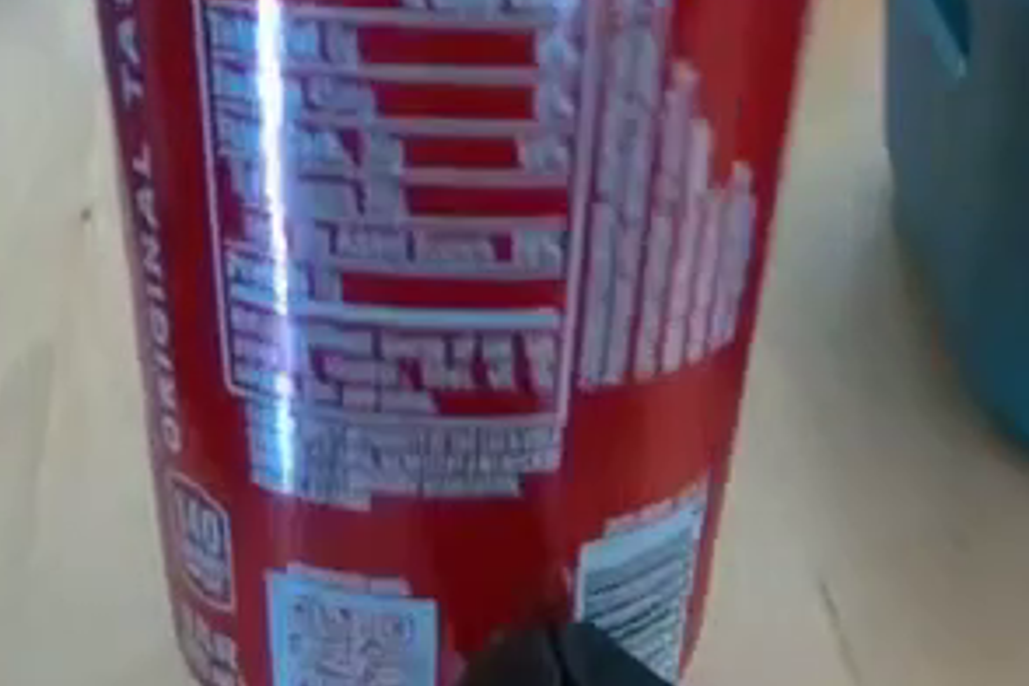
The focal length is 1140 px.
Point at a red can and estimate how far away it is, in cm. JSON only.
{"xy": [449, 61], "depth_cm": 8.1}
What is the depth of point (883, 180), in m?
0.248
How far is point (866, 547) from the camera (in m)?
0.181
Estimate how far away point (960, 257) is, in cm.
18.0
